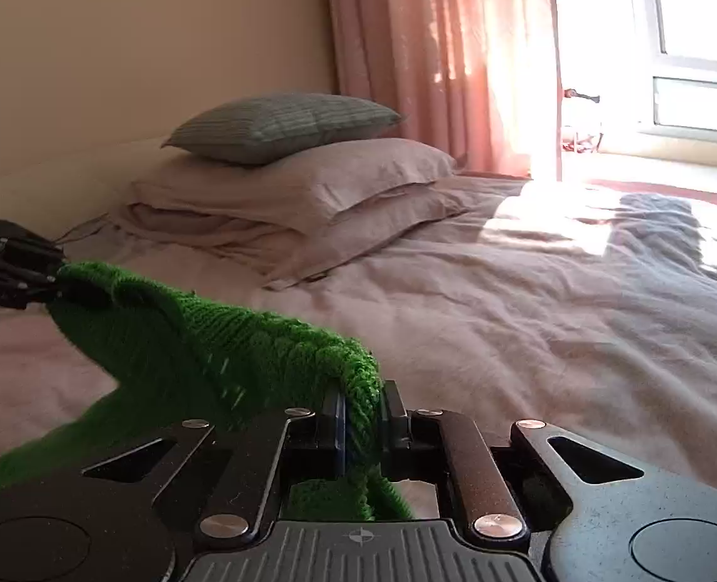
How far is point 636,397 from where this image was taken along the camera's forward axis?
35.9 centimetres

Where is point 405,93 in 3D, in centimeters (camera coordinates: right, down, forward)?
(18.6, -78.8, 175.8)

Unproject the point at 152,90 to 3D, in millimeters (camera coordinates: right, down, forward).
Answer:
(-681, -657, 1338)

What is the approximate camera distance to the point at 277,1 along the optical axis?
5.420 ft

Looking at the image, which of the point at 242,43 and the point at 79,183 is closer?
the point at 79,183

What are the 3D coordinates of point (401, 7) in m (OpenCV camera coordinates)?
(0.169, -1.126, 1.617)

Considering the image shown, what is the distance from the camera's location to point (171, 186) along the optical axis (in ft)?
3.297

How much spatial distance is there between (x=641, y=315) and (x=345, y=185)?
0.484 metres

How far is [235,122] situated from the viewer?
83.2 centimetres

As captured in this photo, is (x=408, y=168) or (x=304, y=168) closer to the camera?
(x=304, y=168)

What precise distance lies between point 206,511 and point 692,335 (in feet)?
1.733

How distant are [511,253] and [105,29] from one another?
135.4 centimetres

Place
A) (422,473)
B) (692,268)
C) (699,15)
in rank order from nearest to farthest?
(422,473) < (692,268) < (699,15)

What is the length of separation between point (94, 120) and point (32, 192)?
0.328m

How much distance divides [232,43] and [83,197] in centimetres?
84.7

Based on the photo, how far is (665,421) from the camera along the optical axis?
12.68 inches

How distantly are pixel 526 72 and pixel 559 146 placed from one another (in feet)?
0.951

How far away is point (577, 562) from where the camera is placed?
48 mm

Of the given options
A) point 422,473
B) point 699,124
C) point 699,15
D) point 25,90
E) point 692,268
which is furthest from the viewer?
point 699,124

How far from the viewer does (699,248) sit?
0.645 meters

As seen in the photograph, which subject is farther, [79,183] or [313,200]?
[79,183]

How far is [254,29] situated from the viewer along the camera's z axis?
1.607 meters

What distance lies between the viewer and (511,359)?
452 mm
